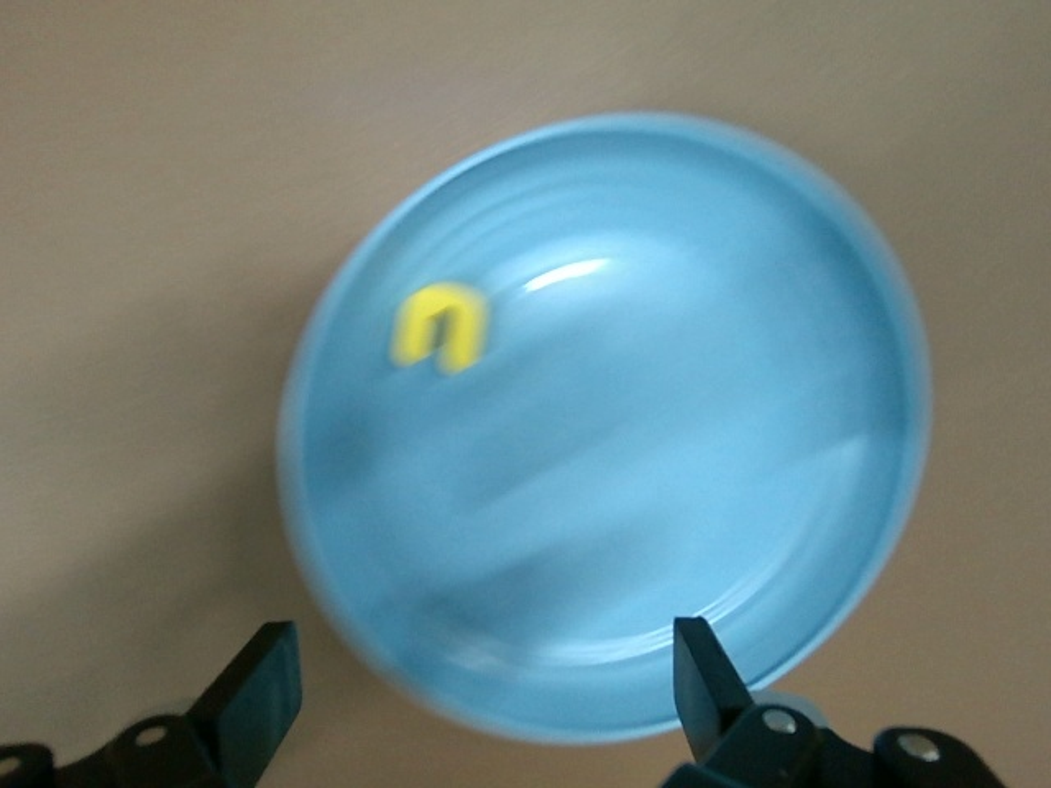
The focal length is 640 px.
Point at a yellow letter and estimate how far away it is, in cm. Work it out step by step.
Location: (457, 304)
Edges: (398, 319), (483, 334)
Apparent span = √((483 - 398)² + (334 - 319)²) = 86 px
True span ≈ 2.6 cm
Distance = focal length · true span / apparent span = 640 · 2.6 / 86 = 19.3 cm
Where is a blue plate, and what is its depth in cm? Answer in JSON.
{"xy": [608, 394], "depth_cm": 21.1}
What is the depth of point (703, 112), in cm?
20.0
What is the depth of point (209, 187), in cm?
18.5
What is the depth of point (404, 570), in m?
0.208
